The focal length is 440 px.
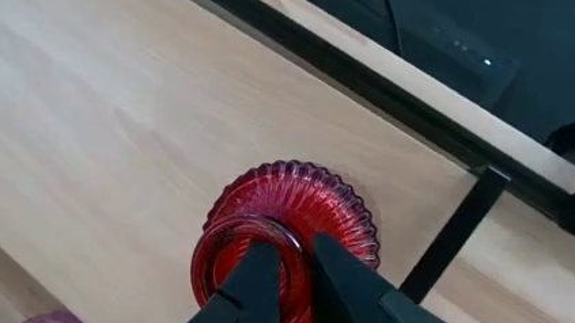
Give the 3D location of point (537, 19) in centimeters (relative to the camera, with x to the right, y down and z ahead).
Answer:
(58.9, -33.5, 110.4)

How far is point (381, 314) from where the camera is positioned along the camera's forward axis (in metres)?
0.07

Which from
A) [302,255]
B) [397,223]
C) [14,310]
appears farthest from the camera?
[14,310]

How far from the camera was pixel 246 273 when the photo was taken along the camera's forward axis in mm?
81

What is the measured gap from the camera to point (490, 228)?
36.2 centimetres

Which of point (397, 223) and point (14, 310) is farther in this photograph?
point (14, 310)

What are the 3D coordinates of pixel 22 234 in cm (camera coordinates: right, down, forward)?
(-16.8, 4.6, 26.4)

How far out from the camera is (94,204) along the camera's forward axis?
25.8 centimetres

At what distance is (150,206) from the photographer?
0.826 feet

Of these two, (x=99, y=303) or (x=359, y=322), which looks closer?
(x=359, y=322)

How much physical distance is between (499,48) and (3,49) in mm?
693

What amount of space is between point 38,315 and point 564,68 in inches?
45.79

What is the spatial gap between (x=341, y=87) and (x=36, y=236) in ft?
0.87

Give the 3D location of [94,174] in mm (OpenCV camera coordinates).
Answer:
(-118, 8, 259)

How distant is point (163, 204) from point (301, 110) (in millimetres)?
95

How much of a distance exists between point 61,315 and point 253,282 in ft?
1.34

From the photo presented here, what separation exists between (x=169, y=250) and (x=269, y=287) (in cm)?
18.7

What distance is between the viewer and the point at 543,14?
110.5cm

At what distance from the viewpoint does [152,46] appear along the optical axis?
26.1 centimetres

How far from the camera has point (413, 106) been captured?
1.178 feet

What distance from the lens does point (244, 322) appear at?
6.2 centimetres

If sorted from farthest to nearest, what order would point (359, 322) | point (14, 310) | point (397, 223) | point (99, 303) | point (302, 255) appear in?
1. point (14, 310)
2. point (99, 303)
3. point (397, 223)
4. point (302, 255)
5. point (359, 322)

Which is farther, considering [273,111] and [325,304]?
[273,111]
